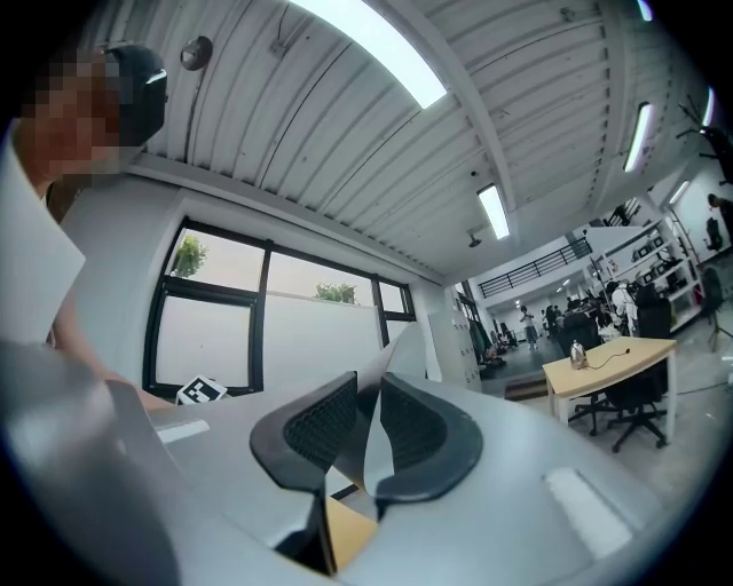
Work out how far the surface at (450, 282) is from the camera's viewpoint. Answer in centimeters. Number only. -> 393.8
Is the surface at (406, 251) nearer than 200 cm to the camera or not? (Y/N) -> N
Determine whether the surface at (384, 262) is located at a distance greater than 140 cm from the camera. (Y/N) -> Y
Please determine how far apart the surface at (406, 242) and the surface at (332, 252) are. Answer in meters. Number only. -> 1.183
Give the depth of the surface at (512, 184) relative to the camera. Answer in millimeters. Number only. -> 1641
